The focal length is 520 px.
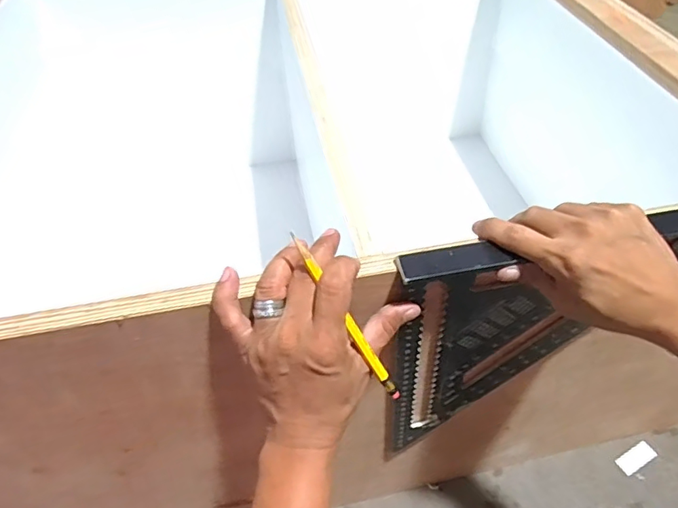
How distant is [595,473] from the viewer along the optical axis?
0.655 metres

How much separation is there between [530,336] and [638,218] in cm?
15.4

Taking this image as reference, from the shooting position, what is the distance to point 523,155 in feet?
3.557

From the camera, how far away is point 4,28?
82.2cm

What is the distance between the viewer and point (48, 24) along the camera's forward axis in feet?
2.827

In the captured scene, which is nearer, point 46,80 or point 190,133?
point 46,80

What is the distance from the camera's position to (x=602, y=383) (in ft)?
1.898

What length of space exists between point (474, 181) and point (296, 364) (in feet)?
2.793

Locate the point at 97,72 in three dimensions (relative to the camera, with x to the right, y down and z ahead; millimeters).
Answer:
(-415, -314, 935)

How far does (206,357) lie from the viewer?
1.312 feet

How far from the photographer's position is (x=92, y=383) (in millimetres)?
396

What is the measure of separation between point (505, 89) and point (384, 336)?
853 mm

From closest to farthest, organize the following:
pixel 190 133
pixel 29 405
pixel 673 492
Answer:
1. pixel 29 405
2. pixel 673 492
3. pixel 190 133

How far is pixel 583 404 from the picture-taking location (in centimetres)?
60.5

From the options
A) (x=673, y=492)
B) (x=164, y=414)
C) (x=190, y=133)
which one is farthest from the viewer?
(x=190, y=133)

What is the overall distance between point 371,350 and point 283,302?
0.071 metres

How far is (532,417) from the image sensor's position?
23.50 inches

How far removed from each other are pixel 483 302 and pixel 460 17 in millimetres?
797

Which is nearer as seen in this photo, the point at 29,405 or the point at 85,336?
the point at 85,336

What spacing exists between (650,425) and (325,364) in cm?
60.9

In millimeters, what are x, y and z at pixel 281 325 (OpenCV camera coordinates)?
(-37, 47, 344)

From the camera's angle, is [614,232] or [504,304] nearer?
[614,232]

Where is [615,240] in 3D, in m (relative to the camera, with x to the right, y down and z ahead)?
(0.185, -0.009, 0.337)
